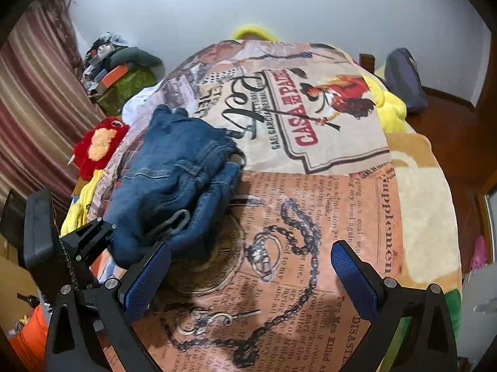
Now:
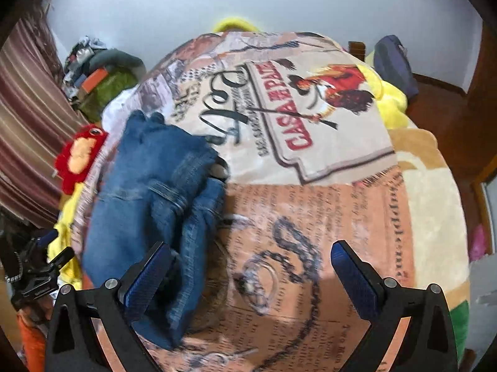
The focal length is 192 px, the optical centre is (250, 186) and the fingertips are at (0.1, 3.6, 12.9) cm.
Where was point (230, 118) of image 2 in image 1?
[249, 116]
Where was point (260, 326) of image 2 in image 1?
[264, 291]
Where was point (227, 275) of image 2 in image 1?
[239, 245]
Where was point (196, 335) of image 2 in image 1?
[205, 297]
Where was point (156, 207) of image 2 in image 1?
[181, 180]
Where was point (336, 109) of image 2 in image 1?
[340, 114]
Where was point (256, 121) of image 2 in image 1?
[270, 121]
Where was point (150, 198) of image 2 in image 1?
[177, 176]
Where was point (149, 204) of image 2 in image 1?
[175, 179]
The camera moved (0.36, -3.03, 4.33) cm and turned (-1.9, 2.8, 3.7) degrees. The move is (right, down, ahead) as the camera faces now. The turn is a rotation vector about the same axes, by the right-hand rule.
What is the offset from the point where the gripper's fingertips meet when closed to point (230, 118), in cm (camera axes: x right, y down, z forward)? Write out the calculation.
Match in image 1: (249, 116)
Lens distortion: small
Corrected for the turn = (249, 116) rotated by (1.9, -2.8, -3.7) degrees = (235, 109)
Shift in y = 109 - 118 = -9 px, too small to triangulate
Estimated depth: about 28.9 cm
Right of the camera: about -3.2 cm
Down from the camera: about -10.8 cm
From the fingertips = (right, down, depth) - fingertips = (-3.2, -10.8, 28.9) - (0.1, 3.6, 12.9) = (-3.3, -14.4, 16.0) cm
Between the fingers? no
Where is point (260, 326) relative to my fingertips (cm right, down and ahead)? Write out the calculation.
Match in image 1: (264, 291)
Lens distortion: too large to triangulate
Estimated depth: about 15.8 cm
Right of the camera: about 1.0 cm
Down from the camera: about 14.5 cm
From the fingertips = (right, down, depth) - fingertips = (1.0, 14.5, 15.8) - (0.1, 3.6, 12.9) = (0.9, 10.9, 2.9) cm
Between the fingers? no
